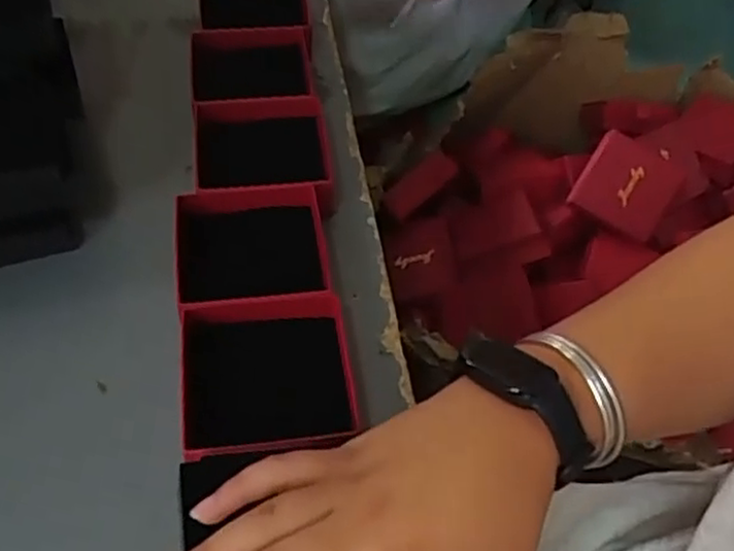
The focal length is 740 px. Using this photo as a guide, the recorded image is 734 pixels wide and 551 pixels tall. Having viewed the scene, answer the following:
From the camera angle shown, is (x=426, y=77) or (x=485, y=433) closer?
(x=485, y=433)

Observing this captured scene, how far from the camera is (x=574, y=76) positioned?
967 millimetres

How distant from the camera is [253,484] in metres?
0.291

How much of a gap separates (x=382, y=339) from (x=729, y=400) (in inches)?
7.34

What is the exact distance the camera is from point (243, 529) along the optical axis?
265 mm

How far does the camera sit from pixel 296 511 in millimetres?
270

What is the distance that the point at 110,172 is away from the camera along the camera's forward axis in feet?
1.648

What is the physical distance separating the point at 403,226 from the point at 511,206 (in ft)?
0.390

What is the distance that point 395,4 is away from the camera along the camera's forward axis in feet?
2.839

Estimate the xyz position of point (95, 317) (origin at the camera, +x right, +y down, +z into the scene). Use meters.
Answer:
(-0.163, 0.025, 0.437)

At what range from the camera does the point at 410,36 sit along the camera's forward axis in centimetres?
89.2

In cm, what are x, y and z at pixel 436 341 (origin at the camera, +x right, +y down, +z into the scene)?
(5.8, 5.5, 61.2)

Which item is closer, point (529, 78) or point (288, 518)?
point (288, 518)

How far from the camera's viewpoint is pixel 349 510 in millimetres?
269

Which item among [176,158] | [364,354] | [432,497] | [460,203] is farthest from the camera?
[460,203]

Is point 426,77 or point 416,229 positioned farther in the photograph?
point 426,77

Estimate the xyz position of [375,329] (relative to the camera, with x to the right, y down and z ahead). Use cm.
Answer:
(0.5, 3.2, 44.2)

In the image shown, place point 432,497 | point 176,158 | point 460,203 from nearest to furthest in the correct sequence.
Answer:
point 432,497, point 176,158, point 460,203

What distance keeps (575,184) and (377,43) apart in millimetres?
291

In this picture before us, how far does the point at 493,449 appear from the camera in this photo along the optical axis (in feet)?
0.917

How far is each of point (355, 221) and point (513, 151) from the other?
18.35 inches

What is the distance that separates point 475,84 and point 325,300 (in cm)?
55.3

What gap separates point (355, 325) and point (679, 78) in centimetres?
75.0
